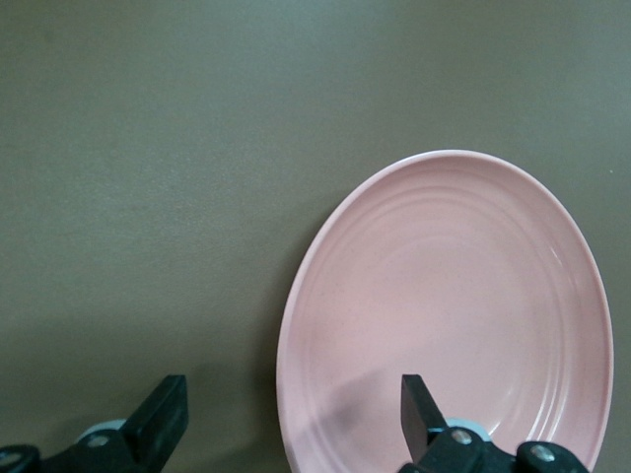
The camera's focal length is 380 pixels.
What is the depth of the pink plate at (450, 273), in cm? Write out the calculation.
Actual span ~ 13.6 cm
Edges: (439, 151), (446, 416)
Span in the image = sqrt((446 - 439)**2 + (416 - 151)**2) = 265 px
Depth = focal length * actual span / span in the image = 380 * 13.6 / 265 = 19.5 cm
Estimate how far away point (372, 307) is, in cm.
18.8
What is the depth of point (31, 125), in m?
0.143
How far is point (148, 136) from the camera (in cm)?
15.8
